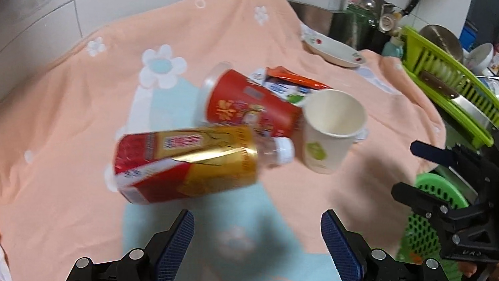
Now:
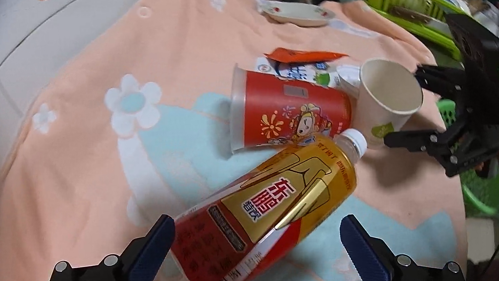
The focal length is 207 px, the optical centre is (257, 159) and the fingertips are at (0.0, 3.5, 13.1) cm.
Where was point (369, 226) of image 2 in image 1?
[265, 222]
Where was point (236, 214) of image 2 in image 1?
[158, 141]
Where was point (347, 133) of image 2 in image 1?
[280, 138]
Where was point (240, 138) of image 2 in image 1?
[204, 113]
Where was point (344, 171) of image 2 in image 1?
[245, 153]
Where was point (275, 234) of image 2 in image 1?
[169, 161]
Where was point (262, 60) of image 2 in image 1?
[261, 70]
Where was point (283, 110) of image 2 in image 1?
[235, 102]
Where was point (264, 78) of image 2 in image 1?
[236, 76]
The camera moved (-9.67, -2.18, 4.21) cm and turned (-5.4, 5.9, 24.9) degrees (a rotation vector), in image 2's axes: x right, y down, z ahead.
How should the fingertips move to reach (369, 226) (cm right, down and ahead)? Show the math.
In image 1: (265, 222)
Lens distortion: too large to triangulate
Estimated depth ≈ 16.9 cm
Right of the camera ≈ 10.7 cm
Down from the camera ≈ 6.4 cm
From the fingertips = (right, down, depth) - fingertips = (10.7, 6.4, 16.9) - (0.0, 3.5, 13.1) = (10.7, 2.9, 3.8) cm
Between the fingers? no
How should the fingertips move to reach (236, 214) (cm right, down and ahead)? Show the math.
In image 1: (158, 141)
Lens distortion: too large to triangulate
Estimated depth ≈ 12.3 cm
Right of the camera = (x - centre x) * depth / focal length = (236 - 257) * 12.3 / 207 = -1.2 cm
Down from the camera = (y - centre y) * depth / focal length = (214 - 159) * 12.3 / 207 = 3.3 cm
From the fingertips = (right, down, depth) - fingertips = (-1.2, 3.3, 12.3) - (0.0, 3.5, 13.1) = (-1.2, -0.2, -0.8) cm
Between the fingers? yes
